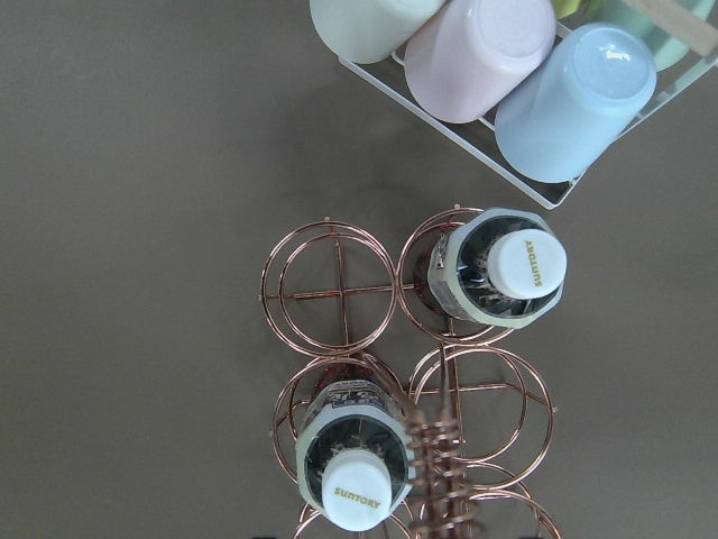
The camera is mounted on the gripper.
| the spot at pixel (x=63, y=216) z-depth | 45.5 centimeters |
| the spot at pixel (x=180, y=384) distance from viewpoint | 44.1 centimeters |
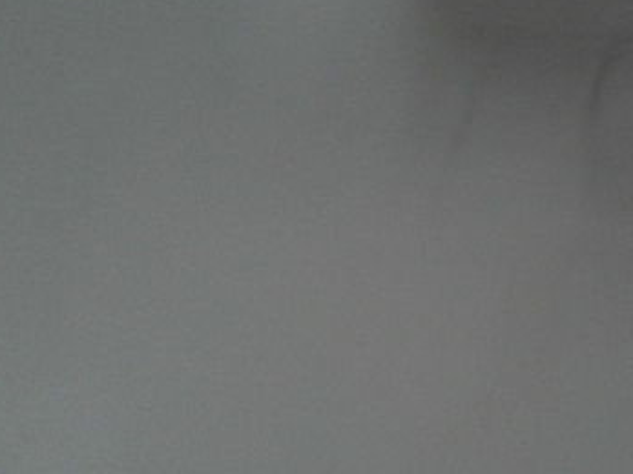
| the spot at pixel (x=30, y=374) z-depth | 38.8 centimeters |
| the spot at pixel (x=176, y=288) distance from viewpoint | 38.0 centimeters |
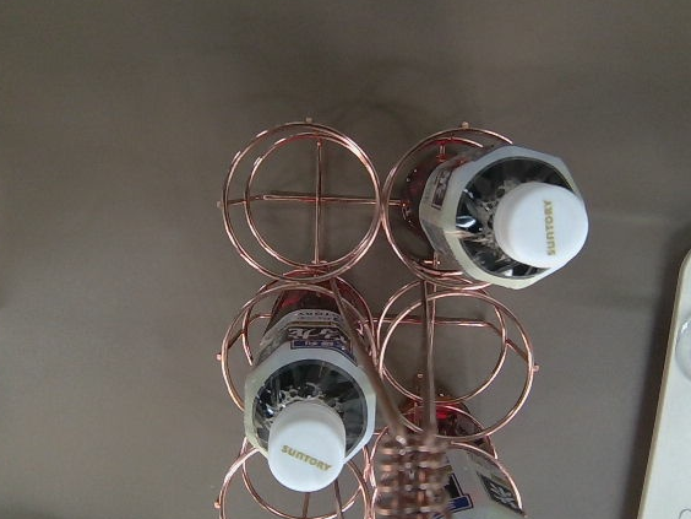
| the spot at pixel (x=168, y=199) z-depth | 42.9 centimeters |
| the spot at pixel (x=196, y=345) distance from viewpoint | 44.3 centimeters |
